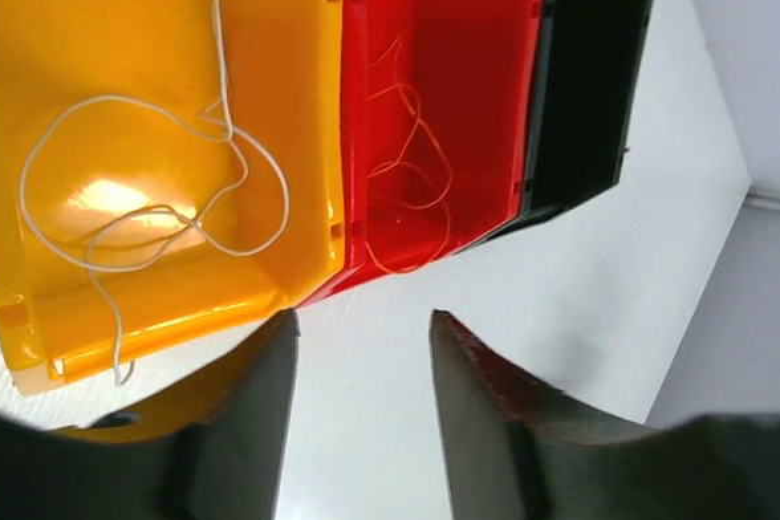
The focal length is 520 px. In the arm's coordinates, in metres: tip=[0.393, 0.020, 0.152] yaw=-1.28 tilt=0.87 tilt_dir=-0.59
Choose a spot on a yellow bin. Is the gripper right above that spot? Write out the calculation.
Yellow bin: at (60, 20)
Spot straight below the gripper: (169, 219)
Offset right in the picture: about -0.030 m
Offset up in the picture: about 0.084 m
Picture right, in the arm's axes = (cos(yaw), sin(yaw)) = (cos(-1.28), sin(-1.28)) = (0.287, -0.958)
Picture up, in the arm's axes = (-sin(yaw), cos(yaw)) = (0.958, 0.287)
Move = offset right * picture right + offset up * picture up = -0.030 * (0.287, -0.958) + 0.084 * (0.958, 0.287) = (0.072, 0.053) m
Target = tip + move = (0.393, 0.020) + (0.072, 0.053) = (0.465, 0.073) m
Length of the move = sqrt(0.072^2 + 0.053^2) = 0.089 m
Lined up (within 0.02 m)? 0.089 >= 0.02, so no
